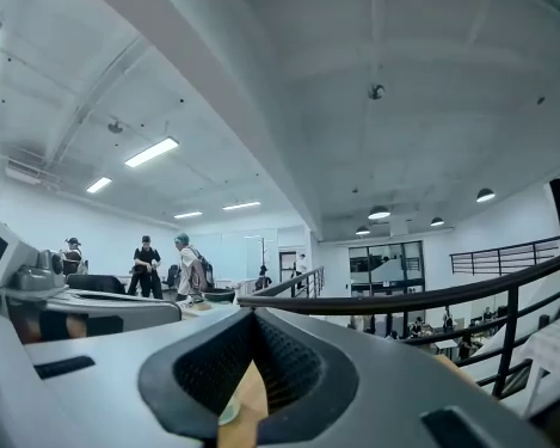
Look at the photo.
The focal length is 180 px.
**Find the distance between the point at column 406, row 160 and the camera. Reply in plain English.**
The distance between the lens and the point at column 406, row 160 is 371.4 cm.

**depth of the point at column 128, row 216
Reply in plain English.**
The point at column 128, row 216 appears at a camera distance of 438.4 cm.

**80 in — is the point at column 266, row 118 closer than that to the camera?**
yep

